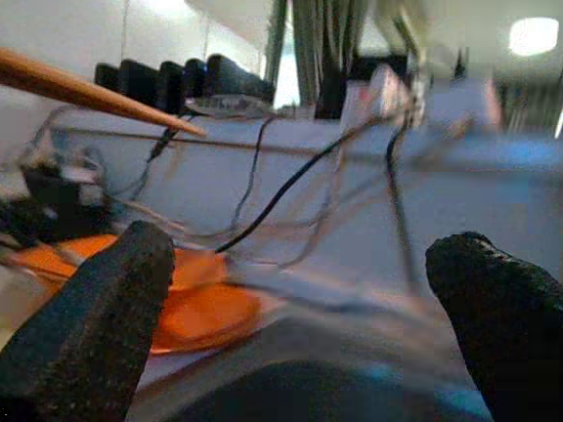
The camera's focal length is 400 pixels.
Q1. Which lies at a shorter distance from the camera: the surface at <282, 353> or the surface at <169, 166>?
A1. the surface at <282, 353>

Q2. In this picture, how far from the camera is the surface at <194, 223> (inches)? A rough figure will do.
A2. roughly 24 inches

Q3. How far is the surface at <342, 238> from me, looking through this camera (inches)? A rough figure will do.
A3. roughly 19 inches

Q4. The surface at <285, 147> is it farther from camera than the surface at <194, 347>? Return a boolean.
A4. true

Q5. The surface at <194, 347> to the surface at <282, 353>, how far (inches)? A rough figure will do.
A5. roughly 3 inches

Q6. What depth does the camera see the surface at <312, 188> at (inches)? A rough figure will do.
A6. roughly 20 inches

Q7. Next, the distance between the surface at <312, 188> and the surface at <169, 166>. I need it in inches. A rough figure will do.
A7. roughly 10 inches

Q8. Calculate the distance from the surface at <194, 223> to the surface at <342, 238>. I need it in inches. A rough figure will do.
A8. roughly 9 inches

